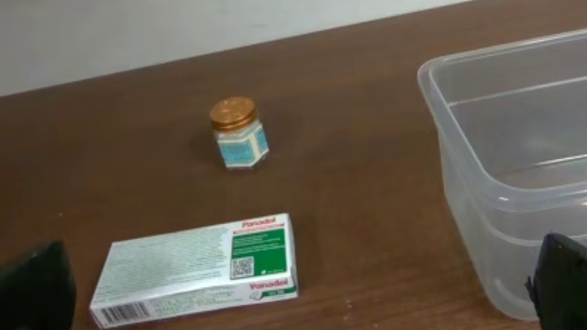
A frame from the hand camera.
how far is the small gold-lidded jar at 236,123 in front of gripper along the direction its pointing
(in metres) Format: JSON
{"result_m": 0.267}
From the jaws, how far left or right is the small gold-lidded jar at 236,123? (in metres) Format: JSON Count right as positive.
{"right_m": -0.058}
